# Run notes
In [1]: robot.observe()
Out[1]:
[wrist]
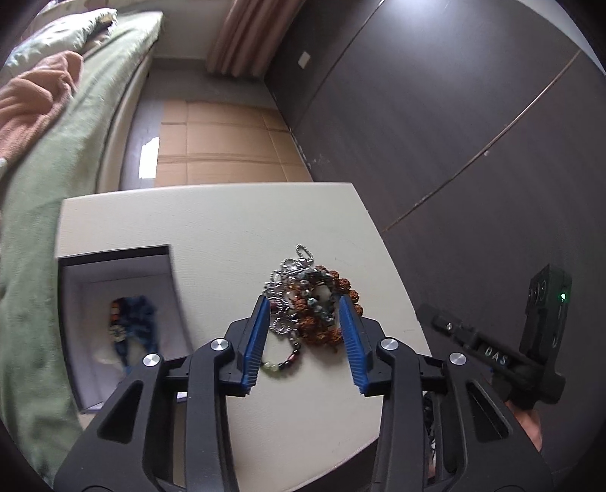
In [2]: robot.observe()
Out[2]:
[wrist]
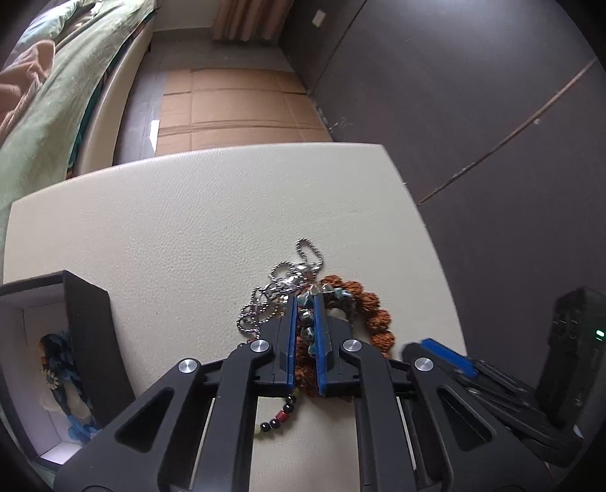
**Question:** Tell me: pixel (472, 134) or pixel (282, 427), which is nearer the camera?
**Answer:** Pixel (282, 427).

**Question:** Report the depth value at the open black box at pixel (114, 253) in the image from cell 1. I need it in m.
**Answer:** Approx. 0.13 m.

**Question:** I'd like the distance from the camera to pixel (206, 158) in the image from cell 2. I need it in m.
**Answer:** Approx. 0.18 m.

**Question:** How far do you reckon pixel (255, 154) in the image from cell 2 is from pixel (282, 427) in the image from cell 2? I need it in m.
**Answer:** Approx. 0.23 m.

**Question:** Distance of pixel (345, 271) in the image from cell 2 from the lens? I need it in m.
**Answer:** Approx. 0.19 m.

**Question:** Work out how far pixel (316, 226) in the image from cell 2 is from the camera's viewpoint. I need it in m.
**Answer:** Approx. 0.19 m.

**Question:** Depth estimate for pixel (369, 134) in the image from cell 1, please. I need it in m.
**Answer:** Approx. 0.78 m.

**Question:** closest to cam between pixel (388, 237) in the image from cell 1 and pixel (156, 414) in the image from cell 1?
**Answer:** Pixel (156, 414) in the image from cell 1.

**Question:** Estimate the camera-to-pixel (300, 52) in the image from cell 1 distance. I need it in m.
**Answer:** Approx. 1.03 m.

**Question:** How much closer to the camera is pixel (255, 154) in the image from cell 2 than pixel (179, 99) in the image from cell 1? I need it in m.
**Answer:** 0.76 m.

